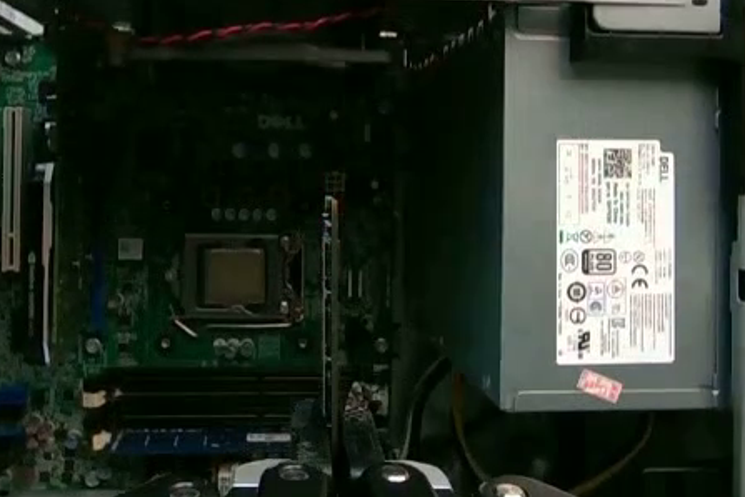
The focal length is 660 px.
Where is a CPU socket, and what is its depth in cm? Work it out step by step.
Position in the image: (230, 284)
Endpoints: (182, 277), (280, 277)
Size in pixels = 280 - 182 = 98 px
True size ~ 5.3 cm
Distance = focal length * true size / size in pixels = 660 * 5.3 / 98 = 35.7 cm
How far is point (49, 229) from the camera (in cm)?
28.7
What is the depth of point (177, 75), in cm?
36.1
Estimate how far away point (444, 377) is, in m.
0.371
